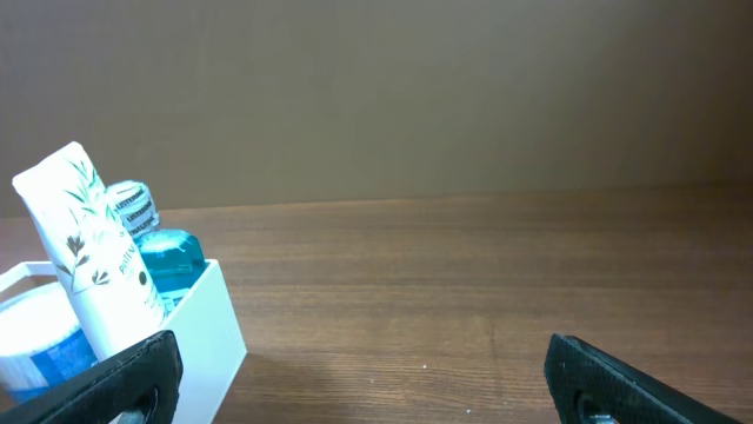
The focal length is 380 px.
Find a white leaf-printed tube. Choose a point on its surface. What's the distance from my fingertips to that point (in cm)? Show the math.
Where the fingertips would meet: pixel (372, 351), depth ≈ 9.5 cm
White leaf-printed tube: pixel (106, 280), depth ≈ 20.9 cm
Forward = object depth − fingertip depth = 20.9 − 9.5 = 11.4 cm
Right of the fingertips ≈ -14.7 cm
Down from the fingertips ≈ 0.4 cm
Straight-line distance = √(forward² + right² + down²) = √(11.4² + (-14.7)² + 0.4²) = 18.6 cm
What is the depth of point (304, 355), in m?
0.342
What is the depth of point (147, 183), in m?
0.653
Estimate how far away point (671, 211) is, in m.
0.511
